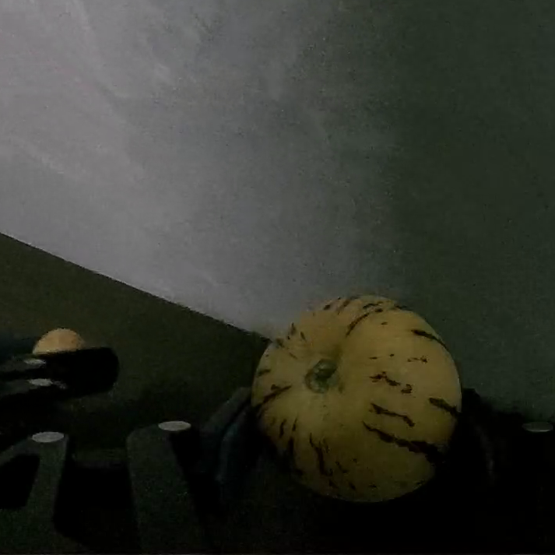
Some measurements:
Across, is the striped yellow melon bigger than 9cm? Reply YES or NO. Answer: NO.
